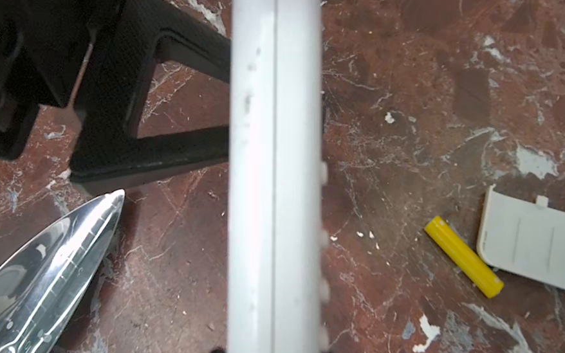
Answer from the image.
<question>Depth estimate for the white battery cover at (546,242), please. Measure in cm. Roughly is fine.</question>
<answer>I'd say 23 centimetres.</answer>
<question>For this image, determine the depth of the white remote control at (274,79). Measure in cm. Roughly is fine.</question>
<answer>7 centimetres or so.</answer>
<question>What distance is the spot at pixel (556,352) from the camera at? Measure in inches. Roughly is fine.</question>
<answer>9 inches from the camera.</answer>
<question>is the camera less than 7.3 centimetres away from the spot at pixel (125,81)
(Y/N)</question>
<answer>N</answer>
